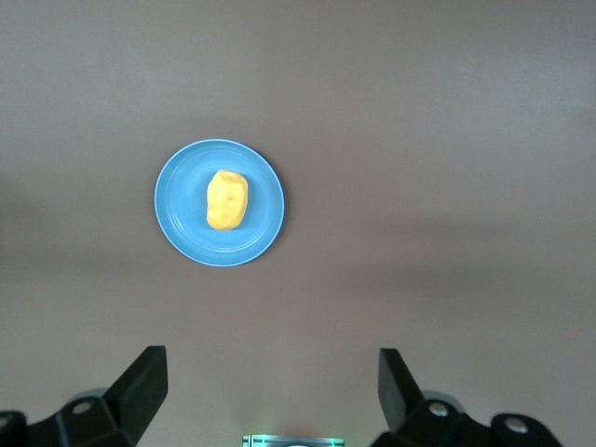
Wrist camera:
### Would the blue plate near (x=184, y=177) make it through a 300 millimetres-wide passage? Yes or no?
yes

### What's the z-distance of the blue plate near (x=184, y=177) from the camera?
561 millimetres

